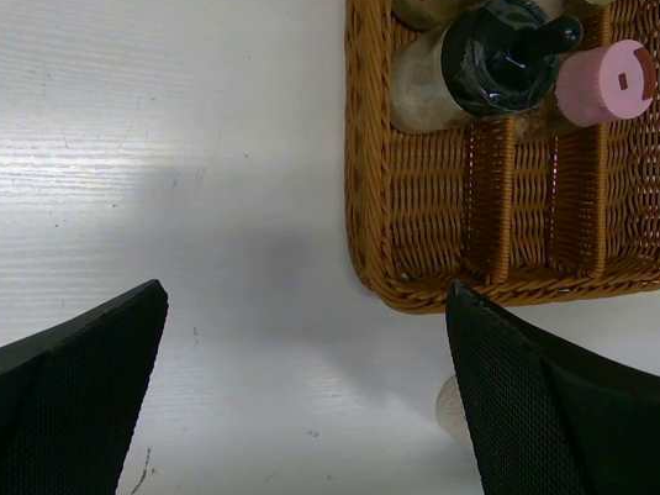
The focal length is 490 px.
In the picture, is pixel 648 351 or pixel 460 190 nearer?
pixel 460 190

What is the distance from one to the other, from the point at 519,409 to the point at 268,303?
0.875ft

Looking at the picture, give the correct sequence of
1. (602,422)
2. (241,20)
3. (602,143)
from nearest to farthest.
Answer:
(602,422), (241,20), (602,143)

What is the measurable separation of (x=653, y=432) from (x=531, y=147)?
0.383 m

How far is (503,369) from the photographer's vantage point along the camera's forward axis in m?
0.100

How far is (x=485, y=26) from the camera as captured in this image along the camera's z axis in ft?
0.807

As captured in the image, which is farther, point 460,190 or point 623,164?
point 623,164

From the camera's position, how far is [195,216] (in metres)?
0.322

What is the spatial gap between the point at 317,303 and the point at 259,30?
19.5cm

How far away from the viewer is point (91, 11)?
286mm

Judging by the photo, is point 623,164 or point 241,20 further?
point 623,164

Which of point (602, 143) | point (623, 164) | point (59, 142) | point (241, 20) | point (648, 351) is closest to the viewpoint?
point (59, 142)

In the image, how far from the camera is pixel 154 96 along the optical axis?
0.998ft

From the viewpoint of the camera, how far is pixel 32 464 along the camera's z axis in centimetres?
8.2

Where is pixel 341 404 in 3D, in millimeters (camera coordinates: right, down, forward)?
(8, 120, 377)

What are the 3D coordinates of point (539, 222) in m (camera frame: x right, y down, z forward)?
(0.178, -0.021, 0.412)

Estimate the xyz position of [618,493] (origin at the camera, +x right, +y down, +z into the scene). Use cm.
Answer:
(3.8, 3.3, 6.5)

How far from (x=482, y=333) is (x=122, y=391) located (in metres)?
0.087

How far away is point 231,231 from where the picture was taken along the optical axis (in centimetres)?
33.2

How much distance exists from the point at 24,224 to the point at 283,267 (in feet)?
0.543

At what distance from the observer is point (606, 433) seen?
0.064 m

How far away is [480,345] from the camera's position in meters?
0.114

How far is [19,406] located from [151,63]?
27.3 centimetres
